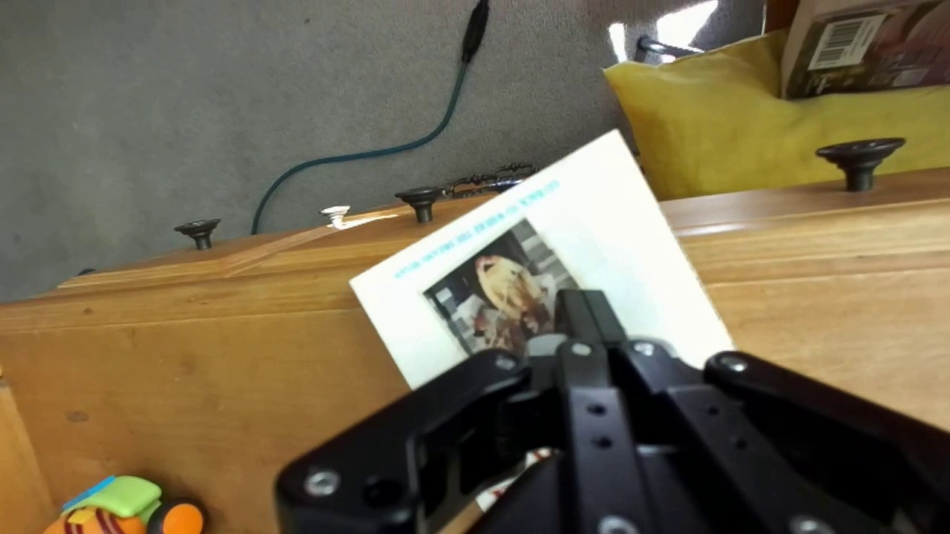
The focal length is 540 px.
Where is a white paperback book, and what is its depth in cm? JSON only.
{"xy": [506, 247], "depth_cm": 18.5}
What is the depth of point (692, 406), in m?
0.098
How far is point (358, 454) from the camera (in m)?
0.092
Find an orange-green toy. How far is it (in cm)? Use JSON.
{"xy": [116, 509], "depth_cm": 27.9}
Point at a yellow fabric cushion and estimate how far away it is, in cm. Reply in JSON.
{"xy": [727, 138], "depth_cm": 38.4}
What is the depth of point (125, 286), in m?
0.336
